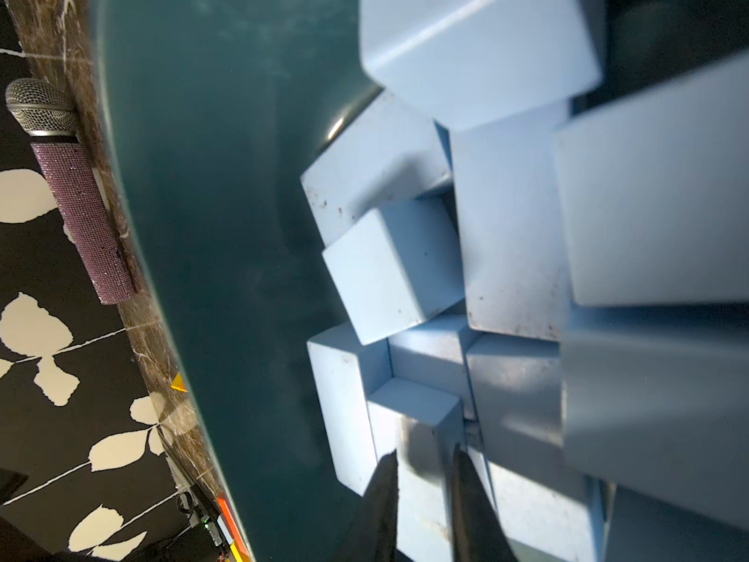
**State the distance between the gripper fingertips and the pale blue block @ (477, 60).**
I'd put it at 96 millimetres.

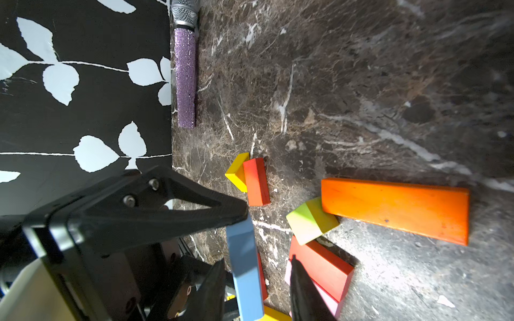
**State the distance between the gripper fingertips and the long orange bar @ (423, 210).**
I'd put it at 111 millimetres.

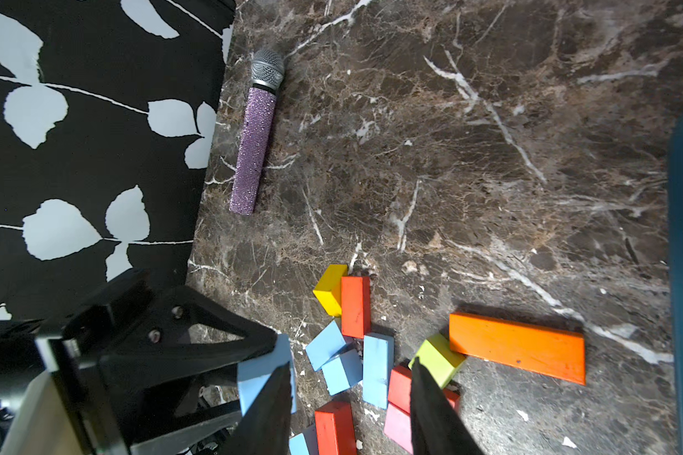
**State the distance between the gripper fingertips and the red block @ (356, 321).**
I'd put it at 212 millimetres.

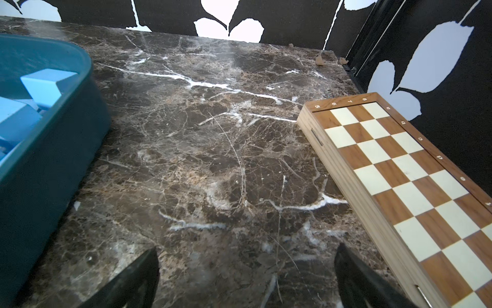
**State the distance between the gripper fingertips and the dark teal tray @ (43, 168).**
I'd put it at 143 millimetres.

